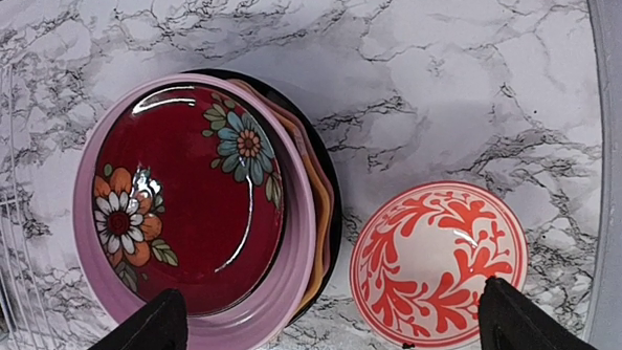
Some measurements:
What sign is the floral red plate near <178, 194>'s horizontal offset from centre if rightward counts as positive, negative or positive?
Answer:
Negative.
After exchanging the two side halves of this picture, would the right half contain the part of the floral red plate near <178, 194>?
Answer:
Yes.
